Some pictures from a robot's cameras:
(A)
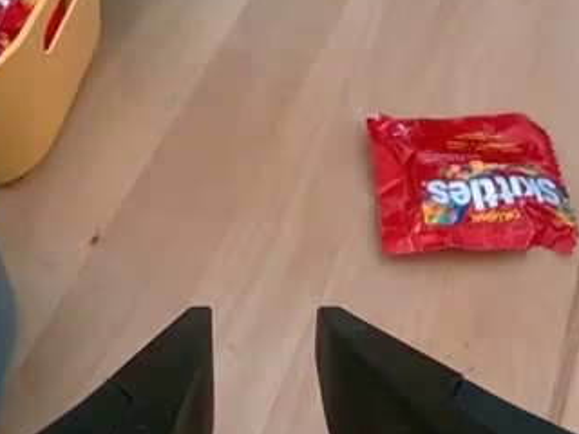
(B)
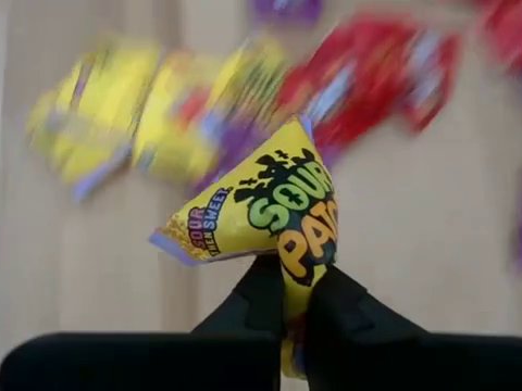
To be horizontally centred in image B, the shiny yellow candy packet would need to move right.
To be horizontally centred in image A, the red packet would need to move left.
